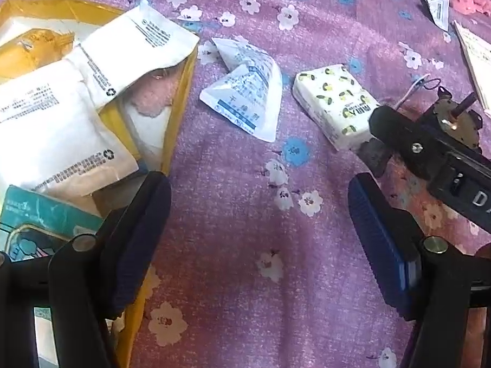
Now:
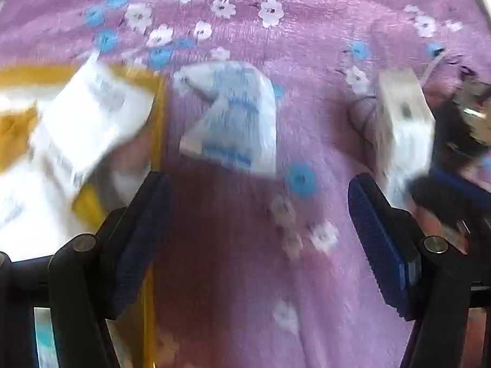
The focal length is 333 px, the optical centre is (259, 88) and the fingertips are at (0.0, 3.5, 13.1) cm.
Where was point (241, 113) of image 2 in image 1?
[257, 81]
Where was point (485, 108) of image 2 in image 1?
[458, 121]
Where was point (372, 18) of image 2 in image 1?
[369, 42]
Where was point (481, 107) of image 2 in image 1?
[454, 119]
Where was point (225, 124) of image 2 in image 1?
[243, 85]
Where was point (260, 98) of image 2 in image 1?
[272, 77]
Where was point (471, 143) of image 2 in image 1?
[442, 150]
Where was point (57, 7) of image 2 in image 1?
out of view
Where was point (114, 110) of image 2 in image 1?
[158, 45]
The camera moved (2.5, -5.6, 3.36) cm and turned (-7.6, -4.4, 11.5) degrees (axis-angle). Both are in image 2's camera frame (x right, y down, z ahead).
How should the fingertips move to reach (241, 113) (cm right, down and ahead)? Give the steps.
Same point in image 1: (257, 81)
Lens distortion: small
Without the rotation = (257, 81) rotated by (7.6, 4.4, -11.5) degrees = (277, 35)
Shift in y = 35 - 113 = -78 px
Pixels from centre = 35 - 88 = -53 px
Depth = (focal length * move down - pixels from centre * move ahead) / shift = (333 * (-5.6) - (-53) * 3.36) / (-78) = (-1864.8 - (-178.08)) / (-78) = -1686.72 / (-78) = 21.6 cm
Right of the camera = (x - centre x) * depth / focal length = (241 - 259) * 21.6 / 333 = -1.2 cm
Down from the camera = (y - centre y) * depth / focal length = (113 - 88) * 21.6 / 333 = 1.6 cm
Offset = (right, down, depth) - fingertips = (-1.2, 1.6, 21.6) - (0.0, 3.5, 13.1) = (-1.2, -1.9, 8.5) cm
Between the fingers? no
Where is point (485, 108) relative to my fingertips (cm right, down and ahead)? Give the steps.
Same point in image 1: (458, 121)
Lens distortion: too large to triangulate
Depth by eye: about 20.4 cm
Right of the camera: about 16.7 cm
Down from the camera: about 1.5 cm
Offset = (right, down, depth) - fingertips = (16.7, 1.5, 20.4) - (0.0, 3.5, 13.1) = (16.7, -2.0, 7.3) cm
Between the fingers? no
